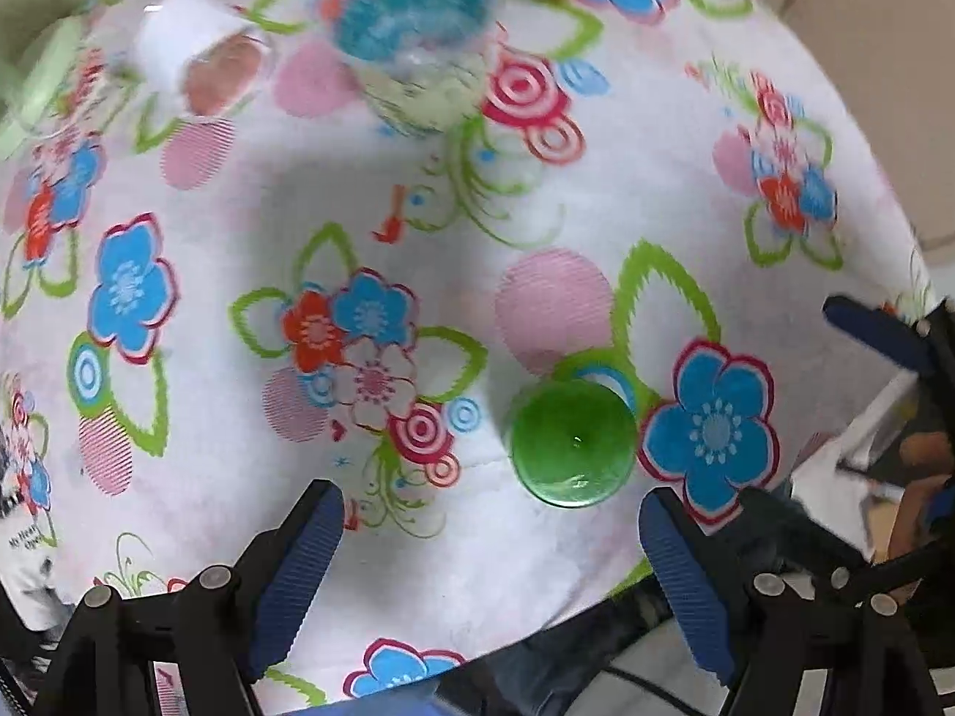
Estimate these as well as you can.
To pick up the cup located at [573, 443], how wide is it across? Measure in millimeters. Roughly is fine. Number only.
50
